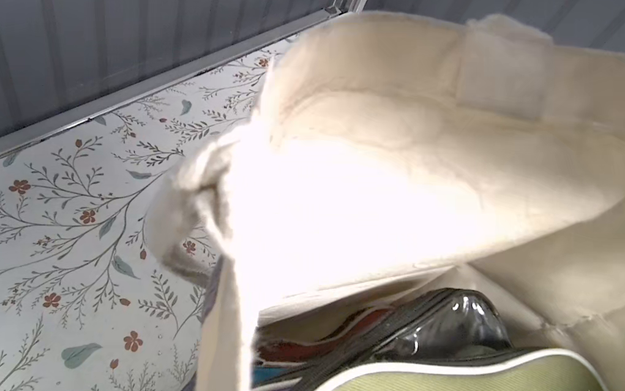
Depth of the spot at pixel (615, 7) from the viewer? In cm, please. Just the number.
61.9
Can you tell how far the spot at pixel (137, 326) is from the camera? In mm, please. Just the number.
338
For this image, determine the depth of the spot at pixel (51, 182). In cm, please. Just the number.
38.4
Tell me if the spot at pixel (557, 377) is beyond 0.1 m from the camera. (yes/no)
yes
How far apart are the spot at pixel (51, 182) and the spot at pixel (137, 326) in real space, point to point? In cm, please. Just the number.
17.5
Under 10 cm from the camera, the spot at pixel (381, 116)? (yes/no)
no
